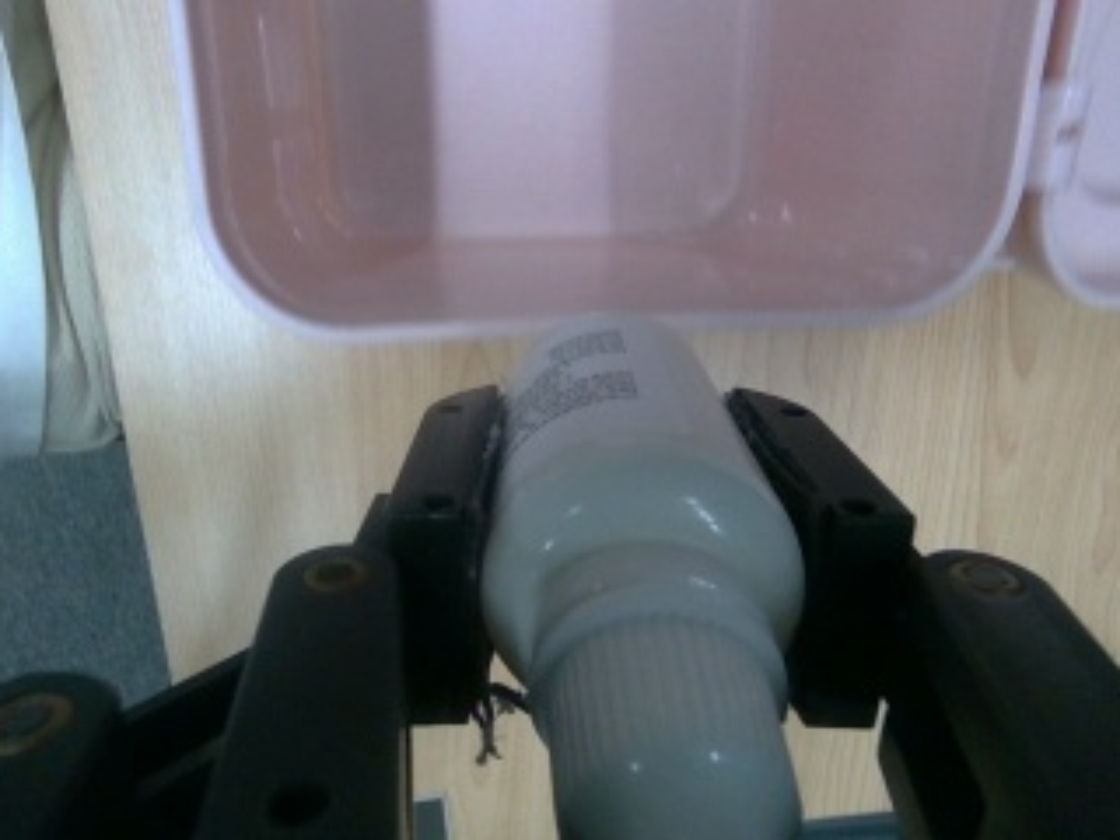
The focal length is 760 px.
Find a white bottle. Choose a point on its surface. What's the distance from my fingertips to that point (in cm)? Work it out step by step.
Where the fingertips would meet: pixel (598, 463), depth ~ 11.2 cm
White bottle: pixel (631, 526), depth ~ 7.1 cm
Ahead = object depth - fingertip depth = 7.1 - 11.2 = -4.1 cm
Right of the fingertips ~ 0.0 cm
Down from the fingertips ~ 0.4 cm
Straight-line distance = sqrt(ahead**2 + right**2 + down**2) = sqrt((-4.1)**2 + 0.0**2 + 0.4**2) = 4.1 cm
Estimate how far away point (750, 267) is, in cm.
27.1
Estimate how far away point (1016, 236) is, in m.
0.29
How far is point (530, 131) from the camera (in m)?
0.26
